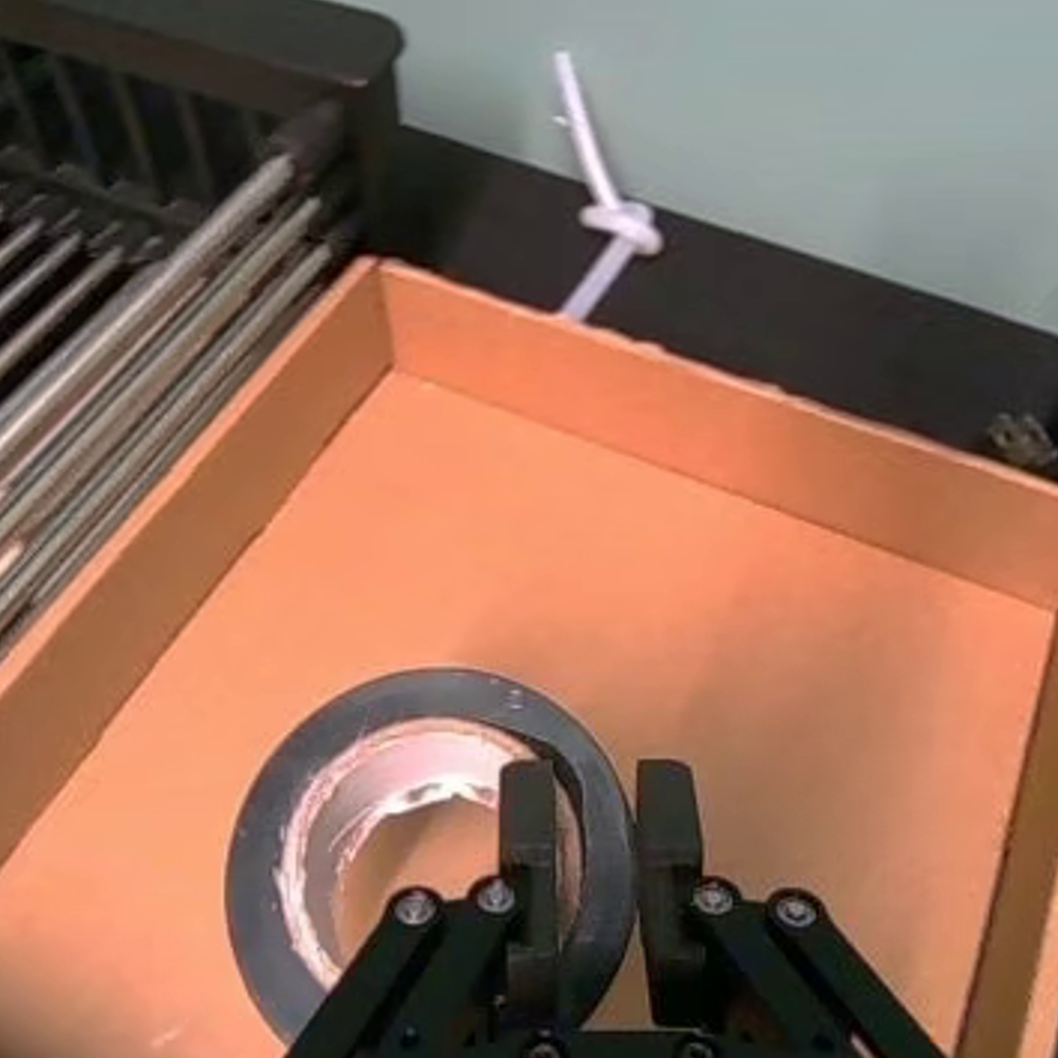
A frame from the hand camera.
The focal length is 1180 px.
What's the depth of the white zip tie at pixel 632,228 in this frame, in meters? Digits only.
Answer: 0.361
